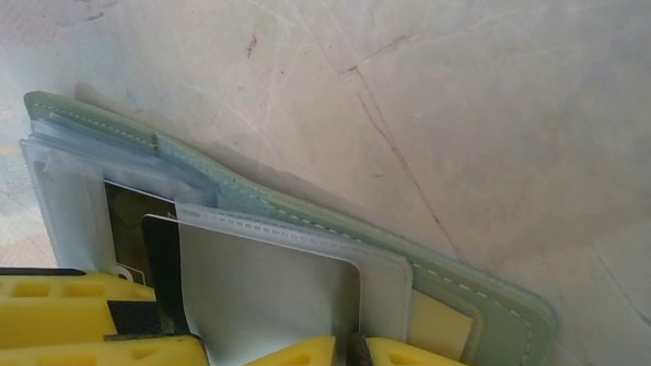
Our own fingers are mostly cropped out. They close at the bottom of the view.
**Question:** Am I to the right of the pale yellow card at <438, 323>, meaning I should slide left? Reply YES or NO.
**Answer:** NO

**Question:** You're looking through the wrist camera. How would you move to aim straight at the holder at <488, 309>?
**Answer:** 2.3 cm to the right, 2.2 cm up

